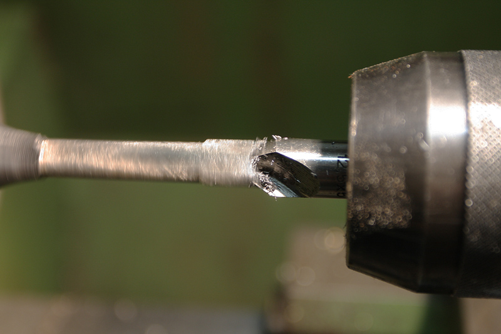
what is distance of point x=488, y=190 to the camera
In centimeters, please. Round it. 9
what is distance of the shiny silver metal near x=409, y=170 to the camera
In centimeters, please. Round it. 9
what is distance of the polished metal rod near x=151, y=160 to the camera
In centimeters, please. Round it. 11
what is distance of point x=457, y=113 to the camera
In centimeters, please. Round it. 9
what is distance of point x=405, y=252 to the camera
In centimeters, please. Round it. 10
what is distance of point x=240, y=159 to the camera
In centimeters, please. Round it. 11
